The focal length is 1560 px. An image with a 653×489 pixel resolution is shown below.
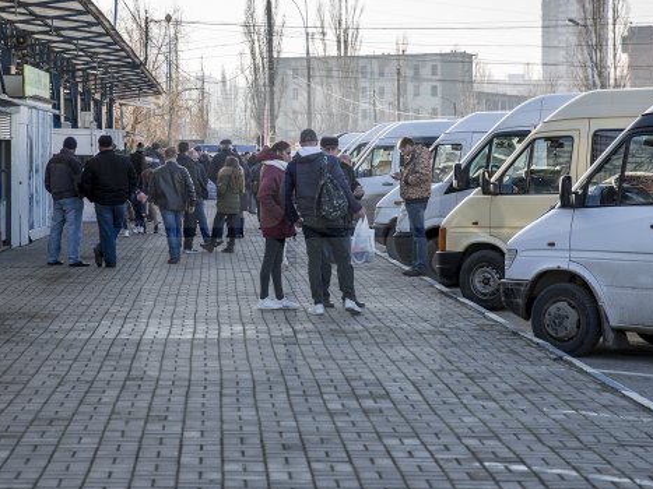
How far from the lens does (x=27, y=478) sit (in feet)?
23.6

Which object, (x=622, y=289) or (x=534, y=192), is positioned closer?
(x=622, y=289)

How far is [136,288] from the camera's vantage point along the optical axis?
59.1 ft

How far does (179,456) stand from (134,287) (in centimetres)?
1058

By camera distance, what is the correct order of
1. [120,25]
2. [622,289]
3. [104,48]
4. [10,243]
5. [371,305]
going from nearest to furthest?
[622,289] → [371,305] → [10,243] → [104,48] → [120,25]

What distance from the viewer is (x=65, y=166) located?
2156 centimetres

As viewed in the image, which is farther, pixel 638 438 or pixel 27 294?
pixel 27 294

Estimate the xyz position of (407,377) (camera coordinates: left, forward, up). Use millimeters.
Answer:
(-549, 10601, -905)

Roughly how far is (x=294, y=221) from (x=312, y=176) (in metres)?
0.55

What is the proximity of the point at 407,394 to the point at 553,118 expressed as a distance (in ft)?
22.8

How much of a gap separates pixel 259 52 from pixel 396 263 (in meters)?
57.5

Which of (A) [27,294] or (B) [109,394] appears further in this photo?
(A) [27,294]

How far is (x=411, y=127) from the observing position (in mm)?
30139

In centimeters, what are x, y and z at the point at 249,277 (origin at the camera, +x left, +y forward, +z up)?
(97, 1971, -42)

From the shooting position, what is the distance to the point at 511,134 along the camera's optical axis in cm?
1891

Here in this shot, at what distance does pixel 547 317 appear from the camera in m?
12.9

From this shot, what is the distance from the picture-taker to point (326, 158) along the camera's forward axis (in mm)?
14732

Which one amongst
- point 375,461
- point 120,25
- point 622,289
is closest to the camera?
point 375,461

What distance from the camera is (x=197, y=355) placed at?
11784mm

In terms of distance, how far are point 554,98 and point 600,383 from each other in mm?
9242

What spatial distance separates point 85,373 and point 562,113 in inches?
281

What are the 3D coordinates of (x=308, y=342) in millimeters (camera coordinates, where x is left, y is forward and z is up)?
(147, 12631, -798)

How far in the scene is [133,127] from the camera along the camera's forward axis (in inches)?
2774
